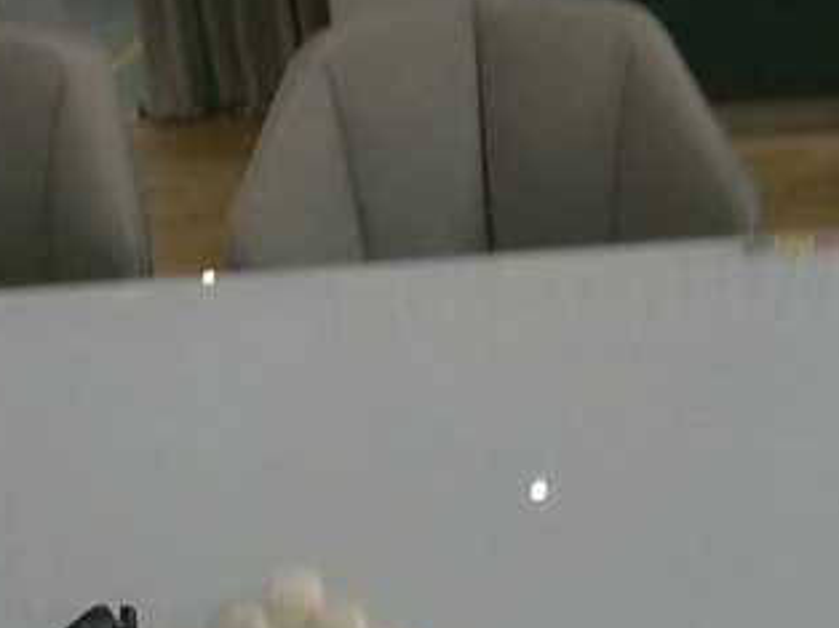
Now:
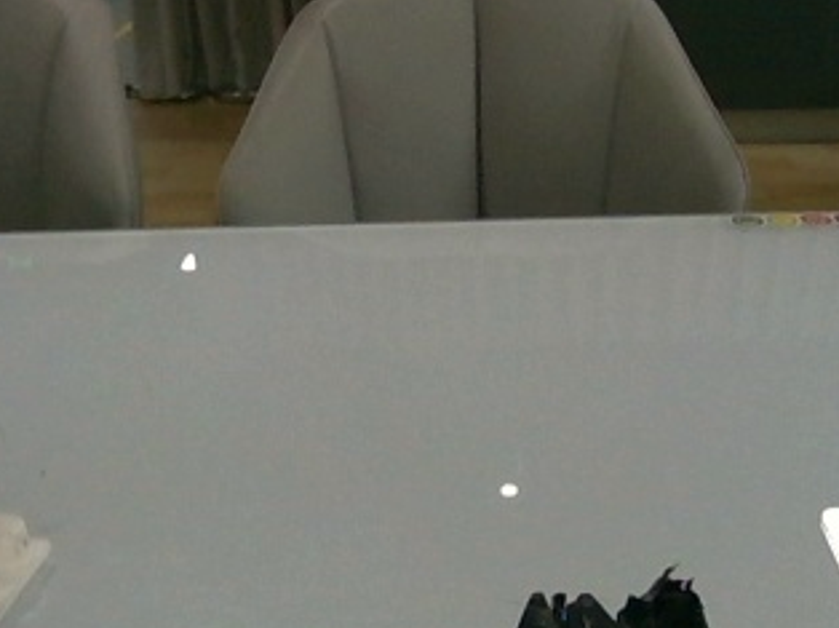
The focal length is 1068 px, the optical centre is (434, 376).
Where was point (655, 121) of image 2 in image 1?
[661, 143]
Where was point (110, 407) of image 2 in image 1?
[122, 473]
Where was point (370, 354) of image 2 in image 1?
[378, 405]
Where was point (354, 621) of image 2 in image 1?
out of view
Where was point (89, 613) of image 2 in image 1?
out of view
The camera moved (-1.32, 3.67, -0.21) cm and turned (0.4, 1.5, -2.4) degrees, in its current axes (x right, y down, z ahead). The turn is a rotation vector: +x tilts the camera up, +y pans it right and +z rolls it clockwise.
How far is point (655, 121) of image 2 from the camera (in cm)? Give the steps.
Same point in image 1: (661, 143)
Lens distortion: small
Corrected for the turn = (661, 143) rotated by (-0.4, -1.5, 2.4) degrees = (641, 161)
Parallax in y = 161 − 121 = 40 px
Pixels from centre = 161 − 376 = -215 px
Depth = (focal length × move down − pixels from centre × move ahead) / parallax = (1068 × 3.67 − (-215) × (-0.21)) / 40 = (3919.56 − 45.15) / 40 = 3874.41 / 40 = 96.9 cm
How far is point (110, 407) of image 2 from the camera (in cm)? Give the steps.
Same point in image 1: (122, 473)
Lens distortion: small
Corrected for the turn = (122, 473) rotated by (-0.4, -1.5, 2.4) degrees = (87, 467)
Parallax in y = 467 − 407 = 60 px
Pixels from centre = 467 − 376 = 91 px
Depth = (focal length × move down − pixels from centre × move ahead) / parallax = (1068 × 3.67 − 91 × (-0.21)) / 60 = (3919.56 − (-19.11)) / 60 = 3938.67 / 60 = 65.6 cm
